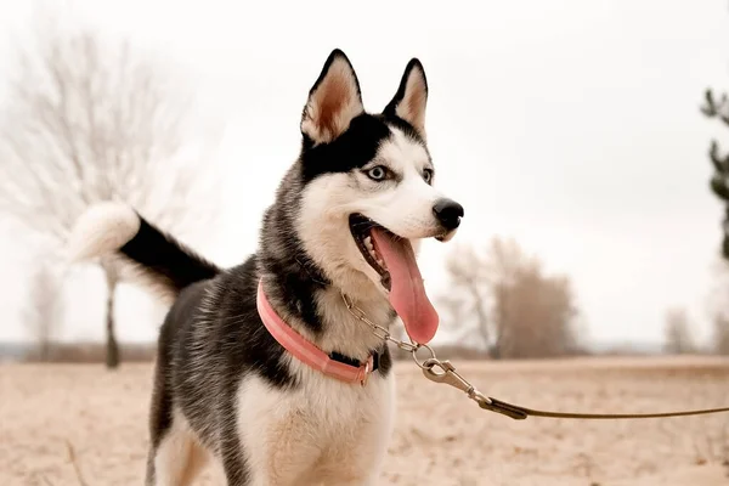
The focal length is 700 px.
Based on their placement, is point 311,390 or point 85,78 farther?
point 85,78

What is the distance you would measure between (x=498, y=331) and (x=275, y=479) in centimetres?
2289

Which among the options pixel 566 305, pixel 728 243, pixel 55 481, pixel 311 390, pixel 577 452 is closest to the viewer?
pixel 311 390

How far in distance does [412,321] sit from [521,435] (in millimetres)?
5922

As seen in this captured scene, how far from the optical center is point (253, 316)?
312 centimetres

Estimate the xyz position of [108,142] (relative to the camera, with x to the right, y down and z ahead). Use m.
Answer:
(-6.77, -2.65, 18.48)

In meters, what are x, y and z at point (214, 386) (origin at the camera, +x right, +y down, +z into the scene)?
(-0.68, 0.65, 3.17)

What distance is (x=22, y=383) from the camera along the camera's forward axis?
15.1 m

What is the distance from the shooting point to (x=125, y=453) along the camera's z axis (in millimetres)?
7305

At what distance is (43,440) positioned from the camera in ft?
26.3

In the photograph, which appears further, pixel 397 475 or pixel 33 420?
pixel 33 420

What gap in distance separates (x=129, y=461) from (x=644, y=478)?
190 inches

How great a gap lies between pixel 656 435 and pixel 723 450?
4.05ft

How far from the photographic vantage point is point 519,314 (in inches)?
1014

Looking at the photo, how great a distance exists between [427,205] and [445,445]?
5.54 m

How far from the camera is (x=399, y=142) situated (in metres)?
2.98

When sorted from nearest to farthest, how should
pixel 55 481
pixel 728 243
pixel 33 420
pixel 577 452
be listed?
pixel 55 481 < pixel 577 452 < pixel 33 420 < pixel 728 243

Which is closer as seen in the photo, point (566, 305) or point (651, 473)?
point (651, 473)

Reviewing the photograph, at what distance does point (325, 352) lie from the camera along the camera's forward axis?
2865mm

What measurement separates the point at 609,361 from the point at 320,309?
2182cm

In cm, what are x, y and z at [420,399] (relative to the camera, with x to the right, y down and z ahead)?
(88, 245, 1094)

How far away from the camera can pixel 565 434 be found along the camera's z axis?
823 centimetres

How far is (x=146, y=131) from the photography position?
61.4ft
